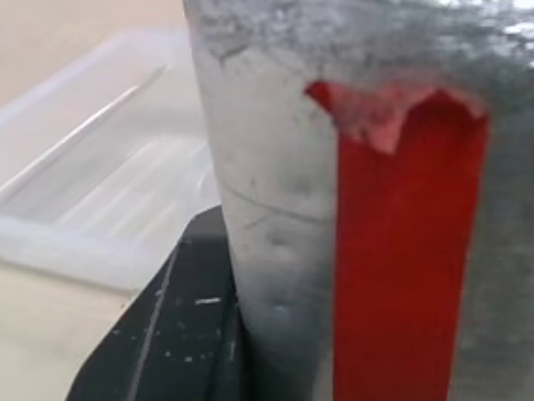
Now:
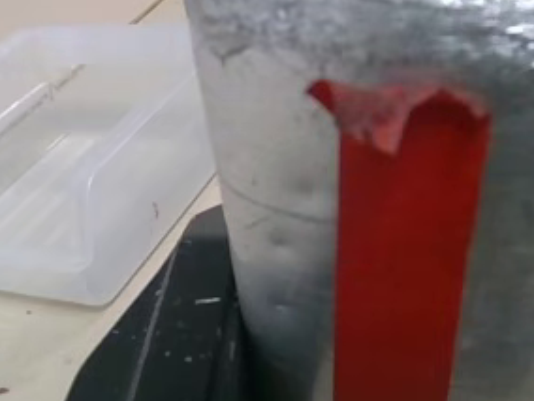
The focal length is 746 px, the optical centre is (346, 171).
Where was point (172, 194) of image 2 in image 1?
hidden
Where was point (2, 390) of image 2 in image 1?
hidden
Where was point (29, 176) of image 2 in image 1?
[117, 173]
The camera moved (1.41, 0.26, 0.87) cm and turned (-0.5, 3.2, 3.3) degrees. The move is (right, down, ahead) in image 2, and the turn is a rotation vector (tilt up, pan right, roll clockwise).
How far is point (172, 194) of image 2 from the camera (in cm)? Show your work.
Same point in image 1: hidden, so can't triangulate
Estimated depth ≈ 25.1 cm
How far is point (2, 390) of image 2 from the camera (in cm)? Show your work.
Same point in image 1: hidden, so can't triangulate
Estimated depth ≈ 20.1 cm
